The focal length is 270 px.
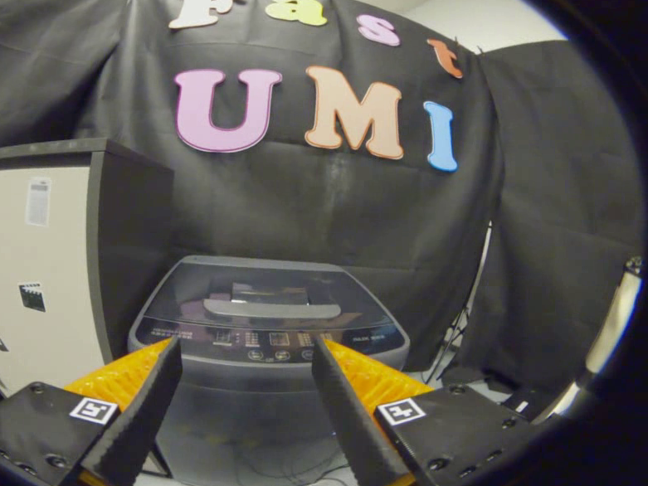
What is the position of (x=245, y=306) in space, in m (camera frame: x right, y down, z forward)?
(-0.109, 0.105, 0.367)

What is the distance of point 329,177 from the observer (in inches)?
28.91

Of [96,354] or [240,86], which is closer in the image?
[96,354]

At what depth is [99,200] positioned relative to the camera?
0.606 feet

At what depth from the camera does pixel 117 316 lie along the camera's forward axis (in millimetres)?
234

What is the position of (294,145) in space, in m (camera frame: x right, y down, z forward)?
(-0.068, -0.301, 0.690)

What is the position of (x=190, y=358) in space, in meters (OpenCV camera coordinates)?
(-0.131, 0.142, 0.235)

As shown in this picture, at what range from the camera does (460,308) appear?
39.42 inches

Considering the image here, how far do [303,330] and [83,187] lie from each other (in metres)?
0.32

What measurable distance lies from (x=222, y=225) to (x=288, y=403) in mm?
550

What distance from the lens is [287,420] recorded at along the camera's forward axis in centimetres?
26.6

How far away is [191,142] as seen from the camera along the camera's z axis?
0.62m

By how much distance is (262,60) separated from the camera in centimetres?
61.5

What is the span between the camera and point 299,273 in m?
0.54

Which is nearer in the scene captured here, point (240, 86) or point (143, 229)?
point (143, 229)

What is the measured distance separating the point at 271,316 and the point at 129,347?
19.3cm

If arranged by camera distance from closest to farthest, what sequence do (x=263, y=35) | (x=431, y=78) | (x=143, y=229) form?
(x=143, y=229) < (x=263, y=35) < (x=431, y=78)

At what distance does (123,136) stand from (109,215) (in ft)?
1.84

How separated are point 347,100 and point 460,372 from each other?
4.364 ft

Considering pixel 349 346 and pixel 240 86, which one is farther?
pixel 240 86

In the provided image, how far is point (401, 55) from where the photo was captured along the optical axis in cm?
74.9

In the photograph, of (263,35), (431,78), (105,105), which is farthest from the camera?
(431,78)

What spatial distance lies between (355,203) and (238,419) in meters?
0.66
